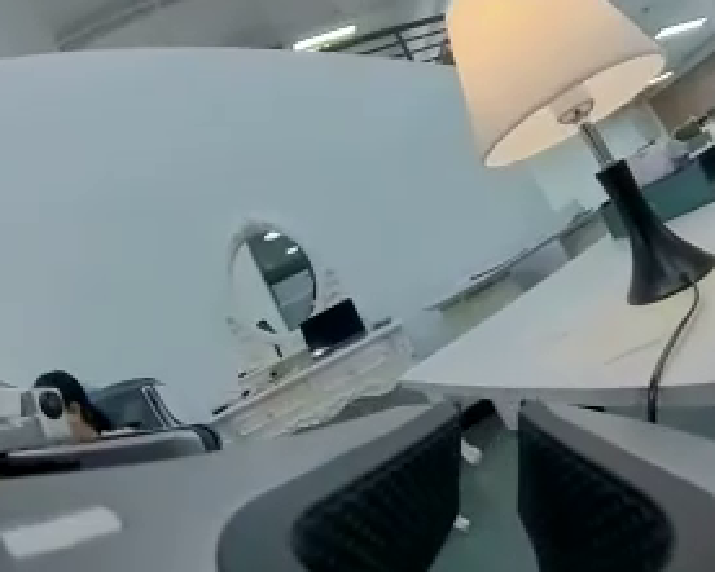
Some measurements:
From where the camera stands, is the spot at (338,141) or the spot at (685,192) closer? Answer in a sentence.
Between the spot at (338,141) and the spot at (685,192), the one more in the foreground is the spot at (685,192).

Does the spot at (584,314) lie beyond 20 cm of the camera? (yes/no)
Yes.

The spot at (620,42) and the spot at (379,319): which is further from the camera? Answer in a sentence.
Between the spot at (379,319) and the spot at (620,42), the one that lies farther from the camera is the spot at (379,319).

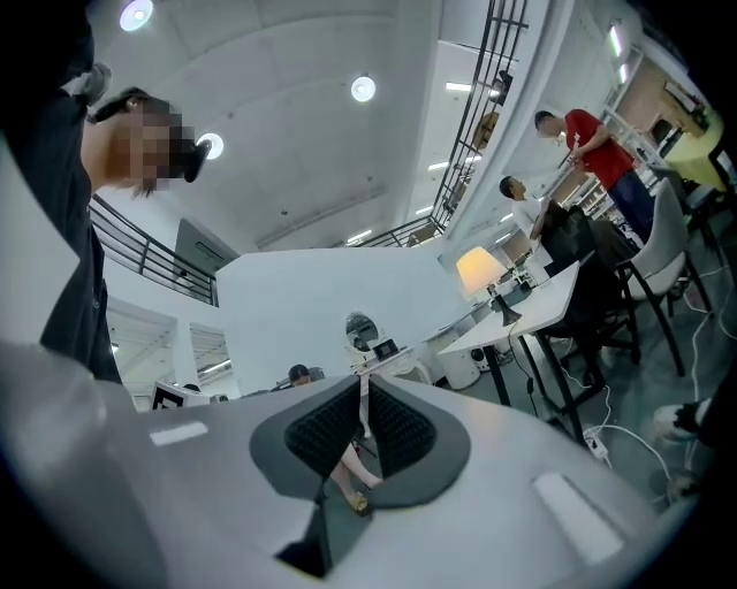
From where the camera stands, is the spot at (439,321) or the spot at (257,209) closer? Answer in a sentence.
Between the spot at (439,321) and the spot at (257,209), the one more in the foreground is the spot at (439,321).

Does the spot at (350,313) lie beyond 600 cm of the camera? (yes/no)
No.

The spot at (316,138) and the spot at (509,222): which is further from the camera? Answer in a sentence.
Between the spot at (509,222) and the spot at (316,138), the one that lies farther from the camera is the spot at (509,222).

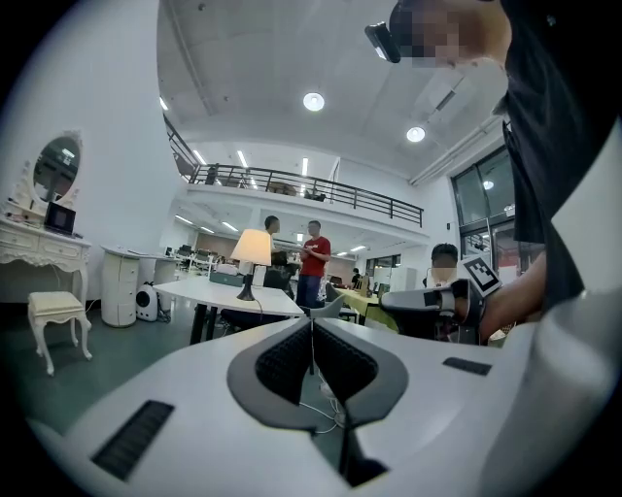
From where the camera stands, is the spot at (313,138) or the spot at (321,250) closer? Answer in a sentence.
Between the spot at (313,138) and the spot at (321,250), the one more in the foreground is the spot at (321,250).

Does the spot at (271,212) lie beyond 900 cm of the camera? (yes/no)
No.

The spot at (394,213) and the spot at (181,233): which is further from the camera? Answer in a sentence.
Between the spot at (181,233) and the spot at (394,213), the one that lies farther from the camera is the spot at (181,233).

